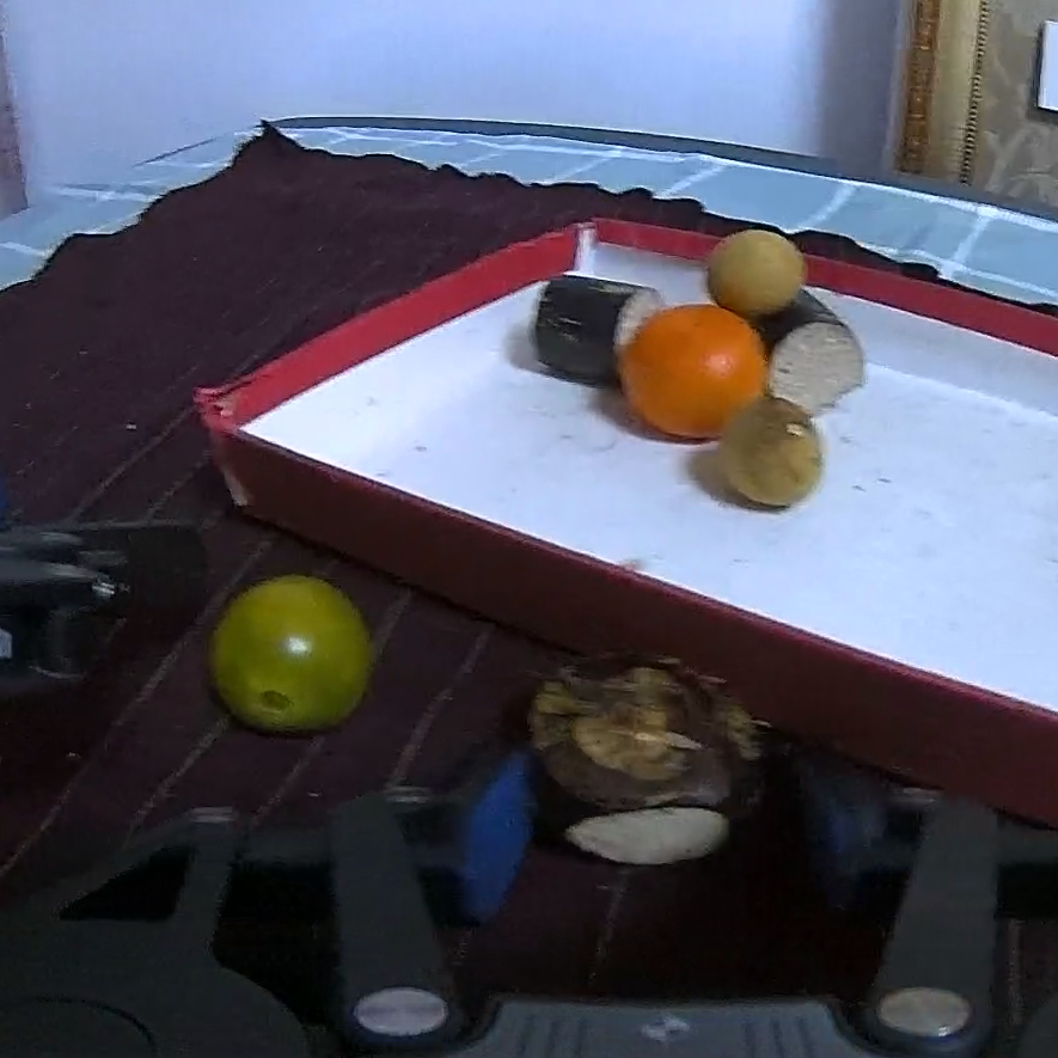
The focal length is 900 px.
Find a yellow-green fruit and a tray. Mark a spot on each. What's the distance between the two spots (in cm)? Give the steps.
Yellow-green fruit: pixel (774, 447), depth: about 22.9 cm
Tray: pixel (946, 615), depth: about 20.7 cm
Gap in the image plane: about 5.7 cm
Depth gap = 22.9 - 20.7 = 2.2 cm
Straight-line distance = sqrt(gap in the image plane^2 + depth gap^2) = sqrt(5.7^2 + 2.2^2) = 6.1 cm
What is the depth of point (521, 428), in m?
0.27
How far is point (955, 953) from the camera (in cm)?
6.4
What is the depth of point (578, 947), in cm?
13.9
